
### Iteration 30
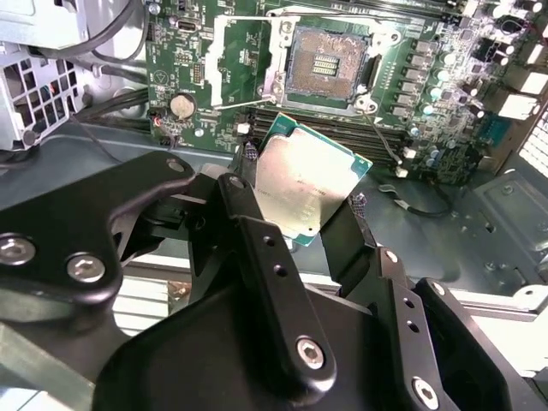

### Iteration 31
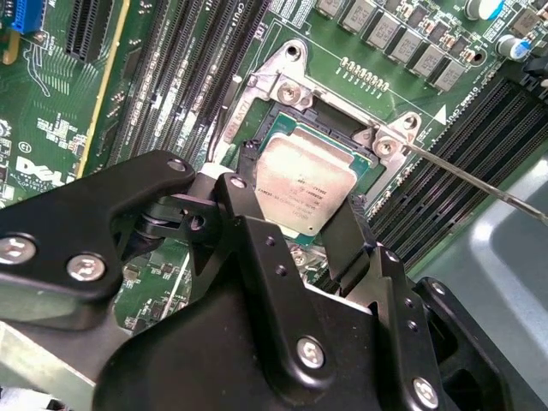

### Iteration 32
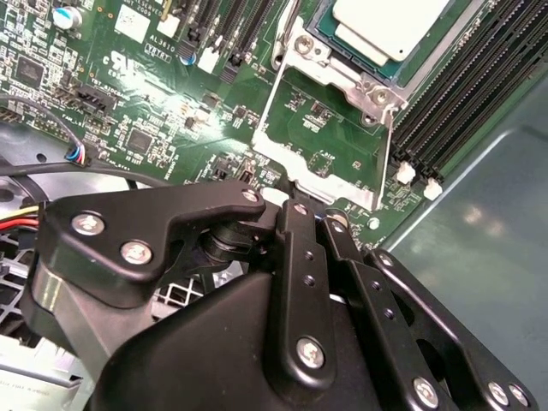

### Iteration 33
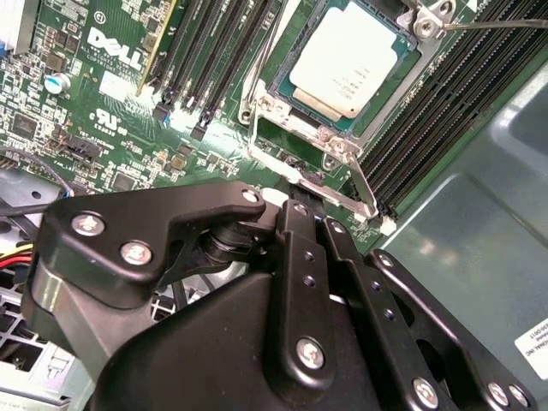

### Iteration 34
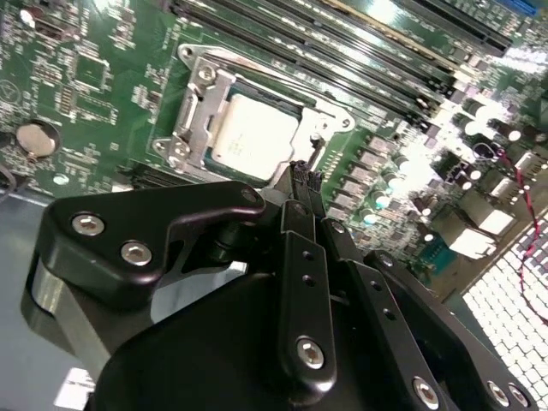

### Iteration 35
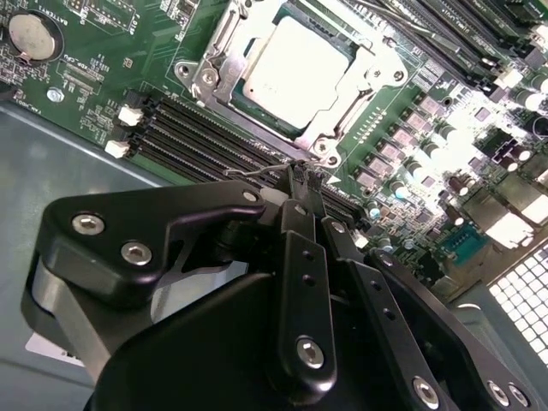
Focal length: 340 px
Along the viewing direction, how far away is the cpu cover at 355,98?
Approx. 173mm
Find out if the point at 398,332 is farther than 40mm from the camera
Yes
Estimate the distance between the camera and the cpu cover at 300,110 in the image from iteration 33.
Approx. 179mm
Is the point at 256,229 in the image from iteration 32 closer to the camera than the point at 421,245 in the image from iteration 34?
Yes
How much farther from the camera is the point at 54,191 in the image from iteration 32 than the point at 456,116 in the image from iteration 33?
29mm
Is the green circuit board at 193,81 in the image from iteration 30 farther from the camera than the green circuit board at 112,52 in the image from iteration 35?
Yes
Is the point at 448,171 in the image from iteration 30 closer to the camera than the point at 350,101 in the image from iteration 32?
No
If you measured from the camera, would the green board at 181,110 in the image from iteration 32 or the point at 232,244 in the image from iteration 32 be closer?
The point at 232,244 in the image from iteration 32
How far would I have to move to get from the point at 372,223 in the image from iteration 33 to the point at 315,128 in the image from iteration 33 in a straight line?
Approx. 68mm
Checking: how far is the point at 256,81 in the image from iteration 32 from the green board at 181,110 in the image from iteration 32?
Approx. 41mm
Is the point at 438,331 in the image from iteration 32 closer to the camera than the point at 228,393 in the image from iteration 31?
No
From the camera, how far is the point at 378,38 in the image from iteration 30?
Approx. 254mm
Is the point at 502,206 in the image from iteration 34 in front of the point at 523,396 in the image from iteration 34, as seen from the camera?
No
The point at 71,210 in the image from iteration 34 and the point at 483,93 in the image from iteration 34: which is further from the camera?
The point at 483,93 in the image from iteration 34
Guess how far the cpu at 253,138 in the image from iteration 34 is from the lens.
Approx. 191mm
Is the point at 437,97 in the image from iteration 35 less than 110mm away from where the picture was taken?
No
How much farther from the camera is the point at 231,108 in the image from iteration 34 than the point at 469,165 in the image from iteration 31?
33mm
